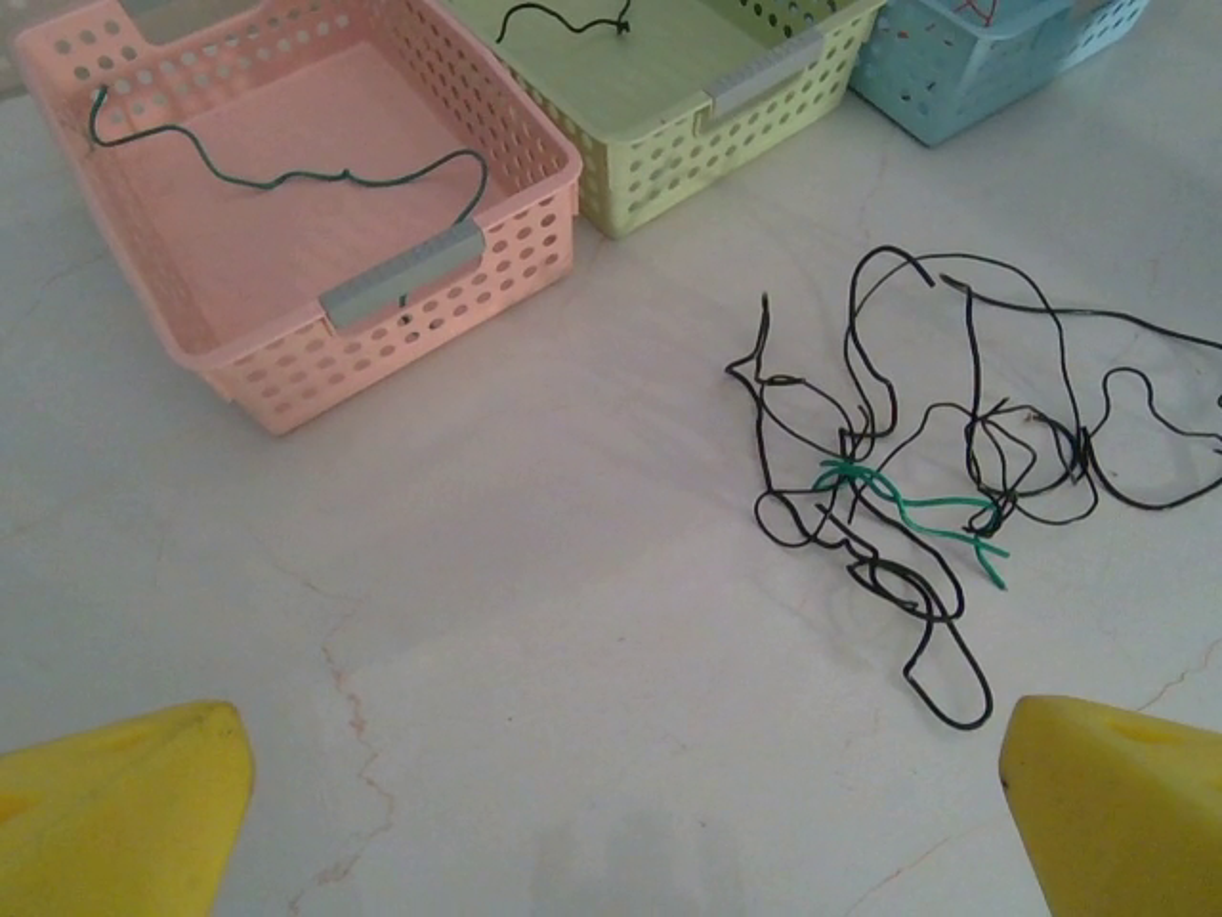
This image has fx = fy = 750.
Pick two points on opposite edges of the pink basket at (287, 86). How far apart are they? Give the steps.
Physical span: about 21.2 cm
Edges: (115, 253), (483, 51)
Span in pixels = sqrt((483 - 115)^2 + (253 - 51)^2) = 420 px
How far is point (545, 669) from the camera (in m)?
0.34
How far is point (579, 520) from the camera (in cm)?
36.9
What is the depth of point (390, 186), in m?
0.47
